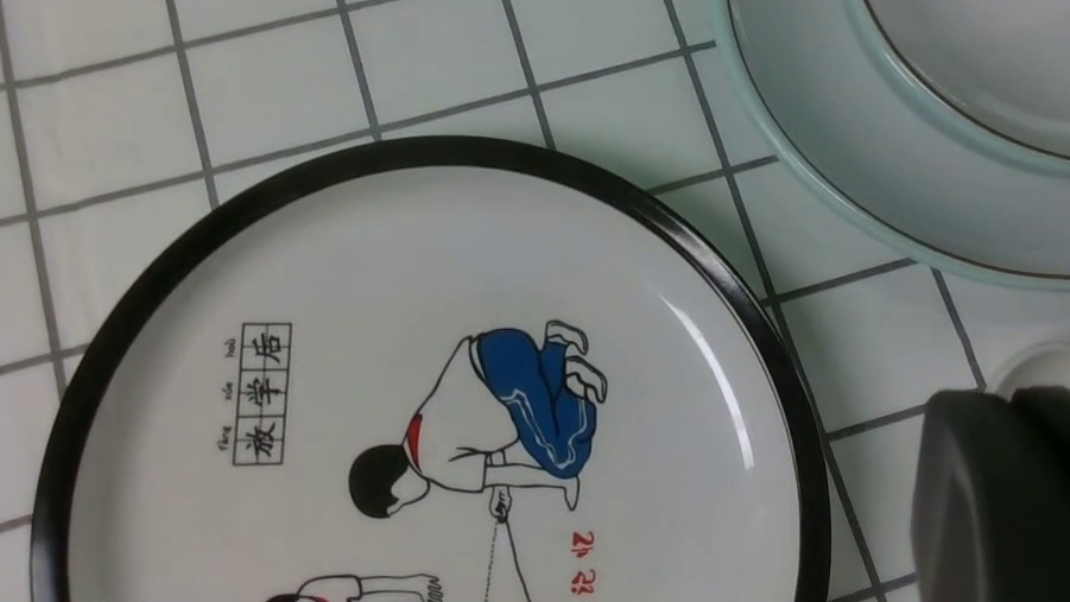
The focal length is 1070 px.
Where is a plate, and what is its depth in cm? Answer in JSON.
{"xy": [438, 401], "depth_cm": 28.0}
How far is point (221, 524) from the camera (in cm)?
26.7
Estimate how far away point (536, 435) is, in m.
0.280
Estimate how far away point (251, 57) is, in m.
0.311
